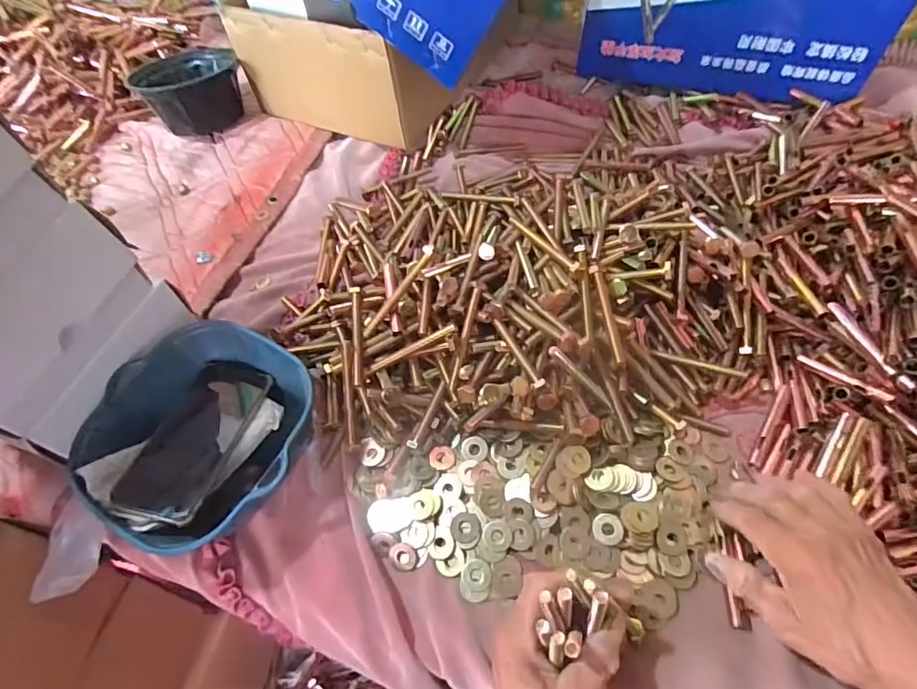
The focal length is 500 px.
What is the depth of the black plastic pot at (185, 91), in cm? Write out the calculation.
Endpoints: (127, 85), (239, 85)
True size: about 17.9 cm
Apparent size = 239 - 127 = 112 px
Depth = focal length * true size / apparent size = 500 * 17.9 / 112 = 79.9 cm
